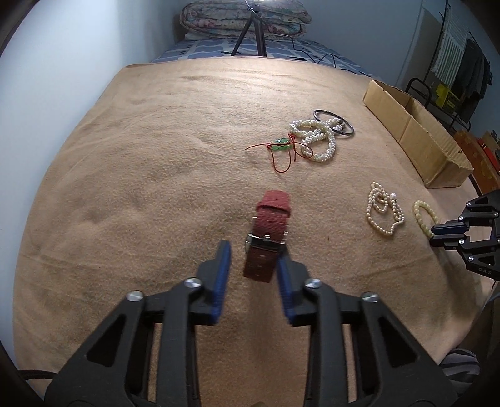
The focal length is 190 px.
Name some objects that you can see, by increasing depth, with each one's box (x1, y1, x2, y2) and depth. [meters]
- pearl necklace: [366, 182, 404, 236]; 0.187 m
- pearl necklace: [290, 117, 343, 163]; 0.246 m

